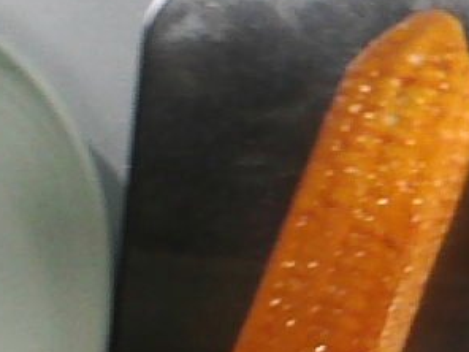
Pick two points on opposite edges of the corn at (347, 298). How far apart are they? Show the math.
Real size ≈ 3.5 cm
Edges: (264, 271), (410, 320)
Apparent size = √((410 − 264)² + (320 − 271)²) = 154 px
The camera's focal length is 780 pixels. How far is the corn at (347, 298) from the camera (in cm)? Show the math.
Distance from the camera = focal length × real size ÷ apparent size = 780 × 3.5 ÷ 154 = 17.7 cm
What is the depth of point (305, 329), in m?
0.172
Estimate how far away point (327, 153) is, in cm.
17.8
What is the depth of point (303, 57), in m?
0.216
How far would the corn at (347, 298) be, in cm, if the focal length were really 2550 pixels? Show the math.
Distance from the camera = focal length × real size ÷ apparent size = 2550 × 3.5 ÷ 154 = 58.0 cm
